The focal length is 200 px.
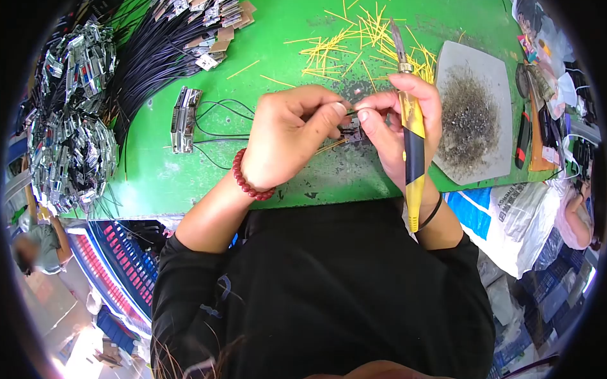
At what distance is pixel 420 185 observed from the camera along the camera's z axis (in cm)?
15.3

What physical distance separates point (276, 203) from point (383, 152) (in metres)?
0.182

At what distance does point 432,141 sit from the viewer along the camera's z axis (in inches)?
5.75

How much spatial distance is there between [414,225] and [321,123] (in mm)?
129

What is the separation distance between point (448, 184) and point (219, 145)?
386 millimetres

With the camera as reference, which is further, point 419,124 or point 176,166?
point 176,166

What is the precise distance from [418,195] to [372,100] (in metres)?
0.096

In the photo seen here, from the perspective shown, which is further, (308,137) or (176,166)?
(176,166)

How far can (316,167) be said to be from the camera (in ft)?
0.913

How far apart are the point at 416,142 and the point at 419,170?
0.025 meters

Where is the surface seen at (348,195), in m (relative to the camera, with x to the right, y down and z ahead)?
(0.068, 0.009, 0.294)

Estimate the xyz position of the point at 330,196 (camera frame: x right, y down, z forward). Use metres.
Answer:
(0.040, 0.010, 0.294)

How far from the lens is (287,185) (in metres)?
0.290

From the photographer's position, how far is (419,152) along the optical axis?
0.148 metres

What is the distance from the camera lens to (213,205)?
0.210m

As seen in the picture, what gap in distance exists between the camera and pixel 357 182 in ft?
0.936

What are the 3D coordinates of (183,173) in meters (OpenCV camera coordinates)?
(-0.199, -0.027, 0.283)

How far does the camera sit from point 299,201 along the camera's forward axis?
29.8cm

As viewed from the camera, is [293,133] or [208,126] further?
[208,126]

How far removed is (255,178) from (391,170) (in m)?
0.131

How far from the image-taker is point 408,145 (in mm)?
150
